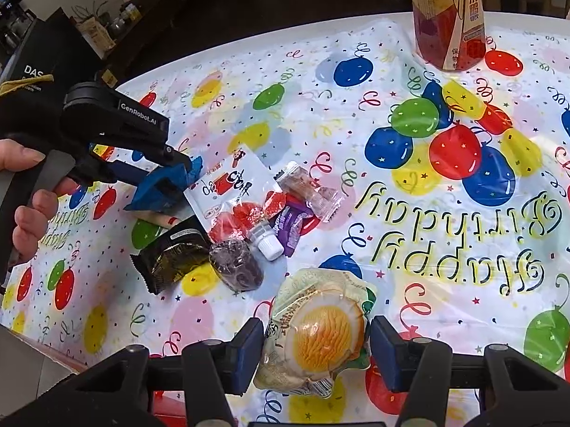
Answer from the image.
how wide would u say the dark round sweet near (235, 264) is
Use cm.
2.9 centimetres wide.
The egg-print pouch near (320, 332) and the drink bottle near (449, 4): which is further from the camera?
It's the drink bottle.
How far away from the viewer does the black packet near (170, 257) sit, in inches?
10.5 inches, roughly.
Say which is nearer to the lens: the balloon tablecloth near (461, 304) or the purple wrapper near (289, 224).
The closer one is the balloon tablecloth.
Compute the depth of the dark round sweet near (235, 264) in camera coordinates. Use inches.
9.5 inches.
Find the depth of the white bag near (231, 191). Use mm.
The camera is 275 millimetres from the white bag near (231, 191).
